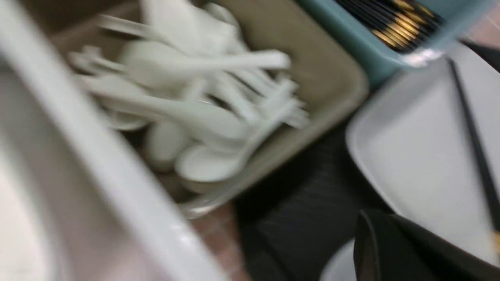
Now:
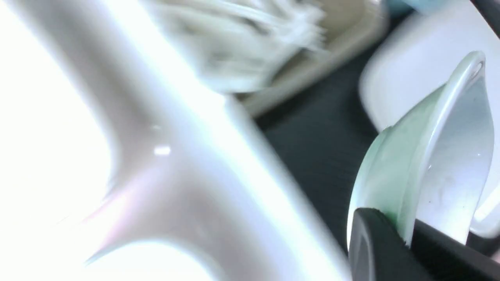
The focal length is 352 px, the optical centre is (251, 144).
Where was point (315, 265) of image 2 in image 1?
out of view
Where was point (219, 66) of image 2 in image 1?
[188, 154]
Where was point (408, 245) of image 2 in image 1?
on the gripper
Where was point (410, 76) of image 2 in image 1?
[417, 141]
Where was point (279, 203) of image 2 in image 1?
out of view
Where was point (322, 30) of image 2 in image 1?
[302, 104]
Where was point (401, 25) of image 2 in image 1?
[396, 89]
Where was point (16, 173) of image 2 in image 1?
out of view
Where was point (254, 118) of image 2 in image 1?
[237, 207]
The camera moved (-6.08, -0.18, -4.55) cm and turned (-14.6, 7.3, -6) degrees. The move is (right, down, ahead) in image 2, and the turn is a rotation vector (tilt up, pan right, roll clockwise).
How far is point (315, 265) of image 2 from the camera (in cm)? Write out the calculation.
Match in image 1: out of view, so can't triangulate
Estimated depth ≈ 36.8 cm
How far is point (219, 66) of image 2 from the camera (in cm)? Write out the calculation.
Match in image 1: (188, 154)
Lens distortion: small
Corrected for the turn = (188, 154) rotated by (14.6, -7.3, 6) degrees = (142, 52)
Shift in x = 142 - 219 = -77 px
Pixels from centre = 142 - 251 = -109 px
Depth = (focal length · move right - pixels from centre · move ahead) / shift = (352 · (-6.08) - (-109) · (-4.55)) / (-77) = (-2140.16 - 495.95) / (-77) = -2636.11 / (-77) = 34.2 cm
